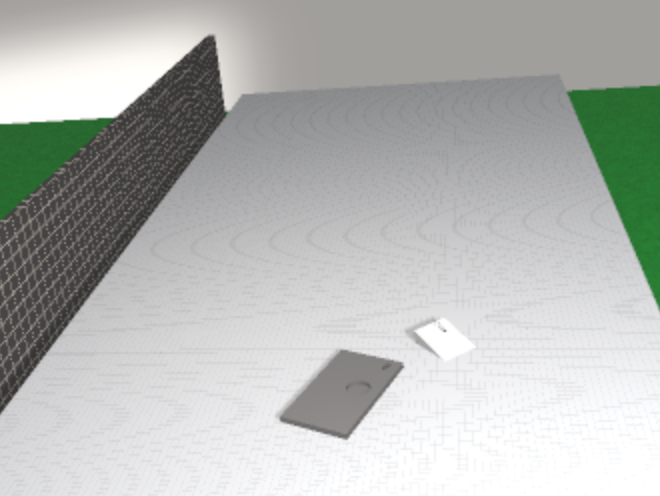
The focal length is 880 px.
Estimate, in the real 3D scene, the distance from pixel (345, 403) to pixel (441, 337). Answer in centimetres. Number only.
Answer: 19.0
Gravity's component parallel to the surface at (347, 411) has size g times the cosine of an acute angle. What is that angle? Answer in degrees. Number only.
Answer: 89
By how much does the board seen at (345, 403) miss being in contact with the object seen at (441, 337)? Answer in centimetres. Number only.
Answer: 5.1
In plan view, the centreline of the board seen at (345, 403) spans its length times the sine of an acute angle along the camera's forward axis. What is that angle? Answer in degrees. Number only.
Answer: 62
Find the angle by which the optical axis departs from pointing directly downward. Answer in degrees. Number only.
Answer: 65
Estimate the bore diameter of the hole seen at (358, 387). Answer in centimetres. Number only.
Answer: 3.2
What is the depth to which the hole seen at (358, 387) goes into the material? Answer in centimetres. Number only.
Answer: 0.6
